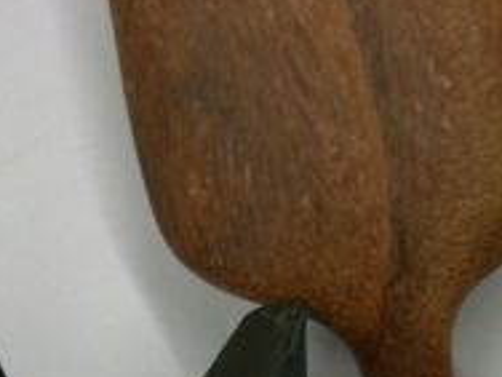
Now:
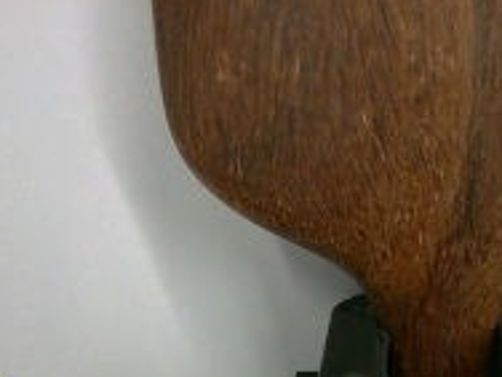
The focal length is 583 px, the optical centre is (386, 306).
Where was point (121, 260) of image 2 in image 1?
[135, 334]
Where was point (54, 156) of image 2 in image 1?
[74, 256]
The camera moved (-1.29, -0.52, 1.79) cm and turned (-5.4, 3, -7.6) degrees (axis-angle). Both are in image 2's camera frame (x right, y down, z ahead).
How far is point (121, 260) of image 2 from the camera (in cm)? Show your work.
Same point in image 1: (135, 334)
Lens distortion: small
With the camera's turn undone = (135, 334) rotated by (5.4, -3, 7.6) degrees = (99, 243)
Disparity in x = 99 - 121 = -22 px
Pixels from centre = 99 - 386 = -287 px
Depth = (focal length * move right - pixels from centre * move ahead) / disparity = (583 * (-1.29) - (-287) * 1.79) / (-22) = (-752.07 - (-513.73)) / (-22) = -238.34 / (-22) = 10.8 cm
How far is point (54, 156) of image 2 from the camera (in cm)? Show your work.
Same point in image 1: (74, 256)
Lens distortion: small
With the camera's turn undone = (74, 256) rotated by (5.4, -3, 7.6) degrees = (42, 153)
Disparity in x = 42 - 54 = -12 px
Pixels from centre = 42 - 386 = -344 px
Depth = (focal length * move right - pixels from centre * move ahead) / disparity = (583 * (-1.29) - (-344) * 1.79) / (-12) = (-752.07 - (-615.76)) / (-12) = -136.31 / (-12) = 11.4 cm
